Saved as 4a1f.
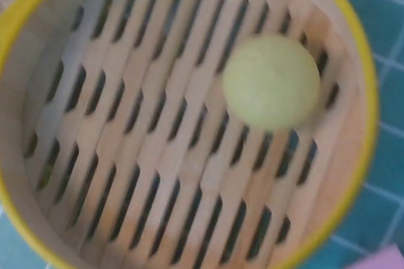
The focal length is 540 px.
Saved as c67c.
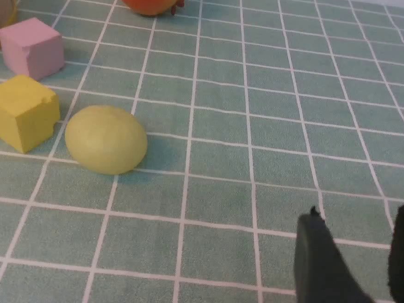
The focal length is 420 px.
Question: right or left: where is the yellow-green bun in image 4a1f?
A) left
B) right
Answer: B

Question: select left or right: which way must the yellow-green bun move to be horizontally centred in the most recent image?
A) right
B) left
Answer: A

